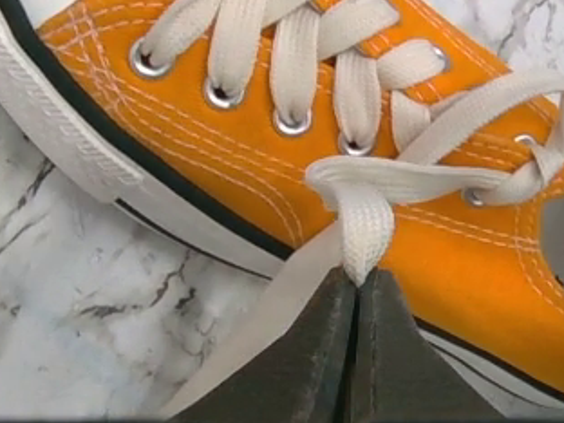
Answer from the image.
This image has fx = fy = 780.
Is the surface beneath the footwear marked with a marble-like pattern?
Yes, the surface has a marble-like pattern.
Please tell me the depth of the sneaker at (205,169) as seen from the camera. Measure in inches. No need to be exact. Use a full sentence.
The distance from the camera to the sneaker at (205,169) comes out to 7 inches.
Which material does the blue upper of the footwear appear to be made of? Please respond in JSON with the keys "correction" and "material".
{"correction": "The upper is orange, not blue.", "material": "fabric resembling canvas"}
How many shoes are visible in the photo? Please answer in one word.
One
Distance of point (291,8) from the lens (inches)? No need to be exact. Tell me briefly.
The depth of point (291,8) is 7 inches.
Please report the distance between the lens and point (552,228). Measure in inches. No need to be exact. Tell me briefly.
Point (552,228) appears at a camera distance of 9 inches.
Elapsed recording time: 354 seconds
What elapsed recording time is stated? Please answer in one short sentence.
The stated elapsed recording time is 354 seconds.
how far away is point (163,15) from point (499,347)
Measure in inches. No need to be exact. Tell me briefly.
The estimated distance from point (163,15) to point (499,347) is 5 inches.
